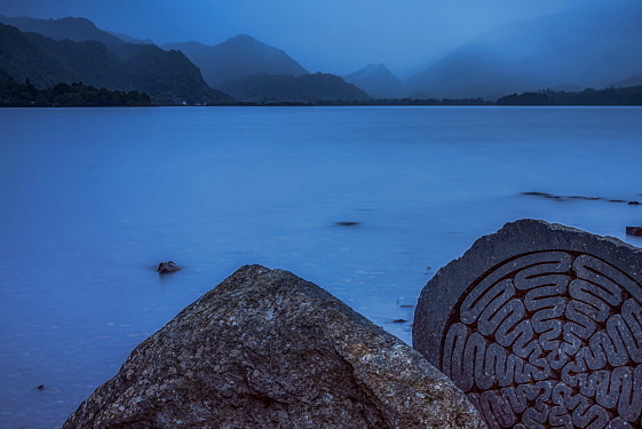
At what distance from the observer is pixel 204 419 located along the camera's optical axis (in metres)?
4.33

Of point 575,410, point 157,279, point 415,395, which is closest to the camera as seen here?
point 415,395

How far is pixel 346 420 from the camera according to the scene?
423 centimetres

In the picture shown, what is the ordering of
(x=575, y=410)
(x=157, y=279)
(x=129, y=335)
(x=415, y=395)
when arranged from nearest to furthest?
(x=415, y=395) < (x=575, y=410) < (x=129, y=335) < (x=157, y=279)

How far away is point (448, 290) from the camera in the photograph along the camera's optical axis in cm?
602

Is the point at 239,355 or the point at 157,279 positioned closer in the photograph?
the point at 239,355

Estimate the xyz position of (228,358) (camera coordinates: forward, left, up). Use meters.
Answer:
(4.46, 0.52, -0.81)

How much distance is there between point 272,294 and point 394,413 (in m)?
1.07

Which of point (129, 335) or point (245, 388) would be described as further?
point (129, 335)

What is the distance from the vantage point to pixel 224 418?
4330mm

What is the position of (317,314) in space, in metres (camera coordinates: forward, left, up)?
(4.53, 0.02, -0.57)

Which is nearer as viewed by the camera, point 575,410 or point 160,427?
point 160,427

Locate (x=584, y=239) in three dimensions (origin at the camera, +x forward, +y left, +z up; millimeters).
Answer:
(5548, -1862, -179)

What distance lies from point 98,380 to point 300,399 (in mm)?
5319

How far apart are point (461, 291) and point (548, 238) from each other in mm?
758

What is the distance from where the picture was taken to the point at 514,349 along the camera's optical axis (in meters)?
5.66

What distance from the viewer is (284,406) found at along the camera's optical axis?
14.1 feet

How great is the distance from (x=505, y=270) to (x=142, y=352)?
106 inches

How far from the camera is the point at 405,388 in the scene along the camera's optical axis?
13.8 feet

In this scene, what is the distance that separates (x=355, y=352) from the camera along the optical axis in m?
4.31

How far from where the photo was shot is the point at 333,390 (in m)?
4.29

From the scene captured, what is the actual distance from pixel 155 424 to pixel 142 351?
54cm

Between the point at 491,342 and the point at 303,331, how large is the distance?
74.9 inches
